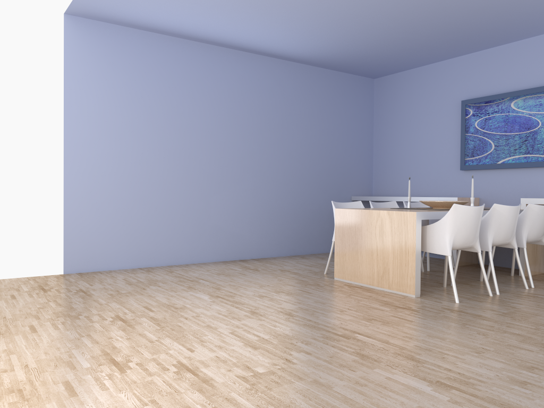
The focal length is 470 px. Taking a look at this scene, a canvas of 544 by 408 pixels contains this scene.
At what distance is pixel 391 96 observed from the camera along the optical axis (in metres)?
7.16

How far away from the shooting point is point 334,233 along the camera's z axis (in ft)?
16.4

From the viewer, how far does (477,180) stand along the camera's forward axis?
19.7 feet

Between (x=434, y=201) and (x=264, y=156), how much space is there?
94.7 inches

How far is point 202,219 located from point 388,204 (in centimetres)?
226

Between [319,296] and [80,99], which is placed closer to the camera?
[319,296]

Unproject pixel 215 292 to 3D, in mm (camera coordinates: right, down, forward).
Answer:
(-489, 765, 4076)

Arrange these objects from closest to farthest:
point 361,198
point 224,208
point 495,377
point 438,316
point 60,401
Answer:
point 60,401 → point 495,377 → point 438,316 → point 224,208 → point 361,198

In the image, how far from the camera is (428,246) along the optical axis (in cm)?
402

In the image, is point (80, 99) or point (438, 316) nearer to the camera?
point (438, 316)

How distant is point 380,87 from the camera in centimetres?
734

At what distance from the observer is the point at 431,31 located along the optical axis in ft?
17.3

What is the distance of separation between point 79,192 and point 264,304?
256cm

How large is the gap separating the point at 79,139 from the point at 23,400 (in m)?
3.54

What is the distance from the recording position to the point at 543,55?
5331 millimetres

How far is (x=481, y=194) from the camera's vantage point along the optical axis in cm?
596

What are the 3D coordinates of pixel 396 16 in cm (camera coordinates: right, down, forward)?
(128, -193, 484)

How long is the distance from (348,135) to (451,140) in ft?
4.97

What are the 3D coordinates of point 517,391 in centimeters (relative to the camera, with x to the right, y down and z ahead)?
(107, 82, 206)

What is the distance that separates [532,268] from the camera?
5149 millimetres

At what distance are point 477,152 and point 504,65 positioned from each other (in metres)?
1.08

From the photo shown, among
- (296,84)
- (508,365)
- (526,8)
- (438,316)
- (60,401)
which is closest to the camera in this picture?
(60,401)

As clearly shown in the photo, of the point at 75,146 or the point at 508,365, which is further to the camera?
the point at 75,146
